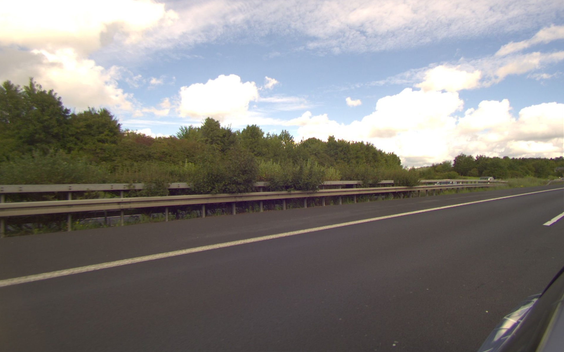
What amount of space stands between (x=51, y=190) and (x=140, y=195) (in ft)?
7.33

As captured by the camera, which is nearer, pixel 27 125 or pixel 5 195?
pixel 5 195

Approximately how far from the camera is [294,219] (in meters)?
9.35

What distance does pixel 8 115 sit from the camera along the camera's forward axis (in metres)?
26.2

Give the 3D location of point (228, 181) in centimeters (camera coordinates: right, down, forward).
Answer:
(-194, 19, 1063)

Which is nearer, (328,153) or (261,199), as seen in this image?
(261,199)

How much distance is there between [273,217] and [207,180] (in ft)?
8.69

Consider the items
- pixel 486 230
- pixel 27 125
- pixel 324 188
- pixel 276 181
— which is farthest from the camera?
pixel 27 125

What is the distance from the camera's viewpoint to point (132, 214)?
10.9 meters

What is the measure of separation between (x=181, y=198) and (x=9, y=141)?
2569 cm

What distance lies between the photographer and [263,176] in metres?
12.6

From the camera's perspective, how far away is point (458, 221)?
9413 millimetres

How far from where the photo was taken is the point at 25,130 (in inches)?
1002

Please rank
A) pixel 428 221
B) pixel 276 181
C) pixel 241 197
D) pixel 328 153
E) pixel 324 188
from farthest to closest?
pixel 328 153 → pixel 324 188 → pixel 276 181 → pixel 241 197 → pixel 428 221

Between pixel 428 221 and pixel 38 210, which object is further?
pixel 428 221

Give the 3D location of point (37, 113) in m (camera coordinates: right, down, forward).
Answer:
(-22.07, -5.45, 26.15)

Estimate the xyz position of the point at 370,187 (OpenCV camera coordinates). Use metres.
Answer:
(5.06, 0.64, 16.91)

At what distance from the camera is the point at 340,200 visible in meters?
16.0

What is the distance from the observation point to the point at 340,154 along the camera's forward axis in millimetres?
67760

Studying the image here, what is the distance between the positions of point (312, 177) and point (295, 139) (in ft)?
146

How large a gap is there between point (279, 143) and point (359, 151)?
97.8 feet

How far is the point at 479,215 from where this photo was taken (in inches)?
427

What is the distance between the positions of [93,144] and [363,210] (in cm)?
2986
